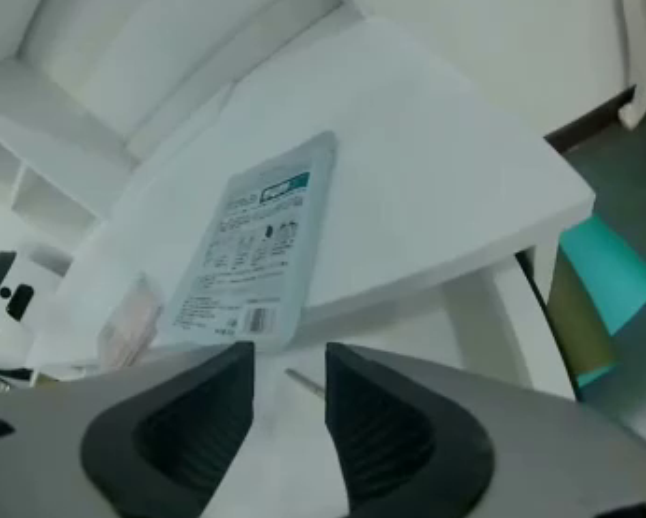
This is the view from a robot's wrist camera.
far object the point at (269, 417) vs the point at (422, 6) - the point at (422, 6)
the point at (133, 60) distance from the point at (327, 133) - 63.9 centimeters
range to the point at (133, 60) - 46.8 centimeters
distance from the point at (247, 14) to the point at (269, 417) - 67.6 centimeters
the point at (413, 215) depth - 12.4 centimeters
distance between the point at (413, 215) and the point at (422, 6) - 61.2 centimeters
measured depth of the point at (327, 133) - 19.4 centimeters
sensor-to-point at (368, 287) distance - 12.1 centimeters
